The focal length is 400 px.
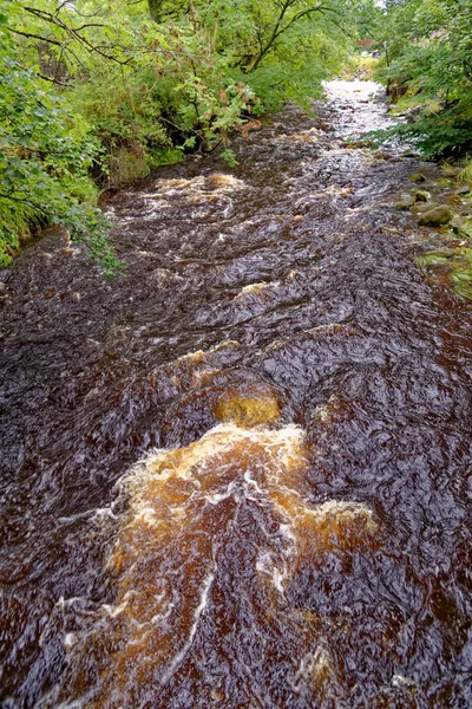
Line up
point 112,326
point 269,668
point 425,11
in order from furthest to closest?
point 425,11 > point 112,326 > point 269,668

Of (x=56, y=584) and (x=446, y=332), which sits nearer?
(x=56, y=584)

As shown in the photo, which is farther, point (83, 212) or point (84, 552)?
point (83, 212)

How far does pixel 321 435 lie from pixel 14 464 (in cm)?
328

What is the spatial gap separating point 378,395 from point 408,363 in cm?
71

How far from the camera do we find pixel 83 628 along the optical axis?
9.57 ft

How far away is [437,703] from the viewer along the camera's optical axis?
2475 millimetres

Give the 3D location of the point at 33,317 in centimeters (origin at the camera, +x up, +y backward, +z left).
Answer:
(62, -662, 337)

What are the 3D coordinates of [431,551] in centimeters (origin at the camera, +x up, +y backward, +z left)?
(-159, -321, -158)

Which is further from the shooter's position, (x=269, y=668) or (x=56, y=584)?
(x=56, y=584)

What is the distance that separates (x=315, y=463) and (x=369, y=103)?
23585mm

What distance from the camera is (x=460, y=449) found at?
3920 millimetres

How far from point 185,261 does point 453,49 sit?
295 inches

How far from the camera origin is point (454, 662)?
8.63 ft

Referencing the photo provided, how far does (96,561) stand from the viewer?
3.30 metres

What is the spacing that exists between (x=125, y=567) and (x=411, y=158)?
13136 millimetres

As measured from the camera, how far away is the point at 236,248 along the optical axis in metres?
8.18

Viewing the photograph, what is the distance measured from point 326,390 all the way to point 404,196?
6761 millimetres

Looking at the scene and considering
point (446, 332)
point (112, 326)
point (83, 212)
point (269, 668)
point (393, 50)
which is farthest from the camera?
point (393, 50)

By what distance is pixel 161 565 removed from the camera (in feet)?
10.5

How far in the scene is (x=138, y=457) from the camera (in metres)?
4.17

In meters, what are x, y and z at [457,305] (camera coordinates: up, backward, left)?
(0.71, -5.74, -3.20)

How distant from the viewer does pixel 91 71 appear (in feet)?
37.5
